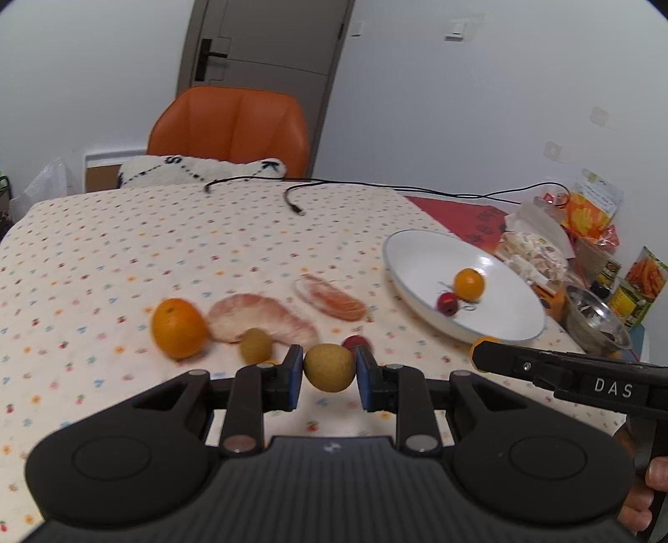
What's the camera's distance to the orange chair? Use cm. 81.1
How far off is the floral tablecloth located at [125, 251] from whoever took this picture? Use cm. 27.8
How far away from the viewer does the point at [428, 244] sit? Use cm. 38.8
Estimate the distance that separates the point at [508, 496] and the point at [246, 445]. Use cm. 5.5
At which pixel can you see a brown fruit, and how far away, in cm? [329, 368], 13.4 centimeters
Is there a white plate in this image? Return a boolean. true
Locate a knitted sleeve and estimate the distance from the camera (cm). no knitted sleeve in view
